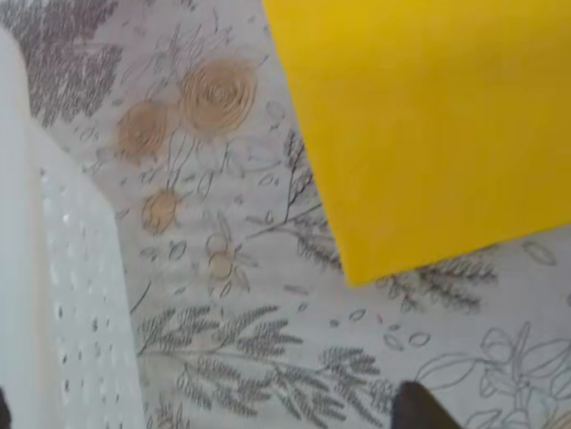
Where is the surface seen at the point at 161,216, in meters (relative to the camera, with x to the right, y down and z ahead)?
(-0.057, 0.000, 0.251)

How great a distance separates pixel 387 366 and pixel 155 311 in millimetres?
95

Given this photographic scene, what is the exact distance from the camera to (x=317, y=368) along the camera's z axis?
0.723 feet

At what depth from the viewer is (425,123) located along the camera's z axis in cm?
22.0

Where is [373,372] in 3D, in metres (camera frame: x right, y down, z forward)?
(0.028, 0.049, 0.214)

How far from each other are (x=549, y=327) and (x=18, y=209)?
0.167 m

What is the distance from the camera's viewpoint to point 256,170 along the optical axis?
0.240 metres

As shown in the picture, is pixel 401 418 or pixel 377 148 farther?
pixel 377 148

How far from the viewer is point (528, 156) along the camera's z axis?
0.208 m

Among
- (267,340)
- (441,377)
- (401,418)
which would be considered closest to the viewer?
(401,418)

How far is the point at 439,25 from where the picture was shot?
0.734 ft

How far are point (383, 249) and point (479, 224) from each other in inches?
1.32

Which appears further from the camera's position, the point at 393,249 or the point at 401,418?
the point at 393,249

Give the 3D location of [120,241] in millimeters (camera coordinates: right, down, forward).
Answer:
(-77, 11, 255)

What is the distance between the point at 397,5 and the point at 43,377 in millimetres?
183

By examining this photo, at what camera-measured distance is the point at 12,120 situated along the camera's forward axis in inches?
6.01

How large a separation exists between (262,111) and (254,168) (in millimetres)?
24

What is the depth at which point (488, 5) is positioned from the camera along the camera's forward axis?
21.9 centimetres

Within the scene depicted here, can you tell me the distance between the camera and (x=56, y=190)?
0.187 metres

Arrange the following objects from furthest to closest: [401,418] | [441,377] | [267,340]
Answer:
[267,340]
[441,377]
[401,418]

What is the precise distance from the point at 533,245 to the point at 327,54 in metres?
0.100

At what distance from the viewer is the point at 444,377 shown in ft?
0.680

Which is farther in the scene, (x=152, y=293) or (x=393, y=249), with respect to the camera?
(x=152, y=293)
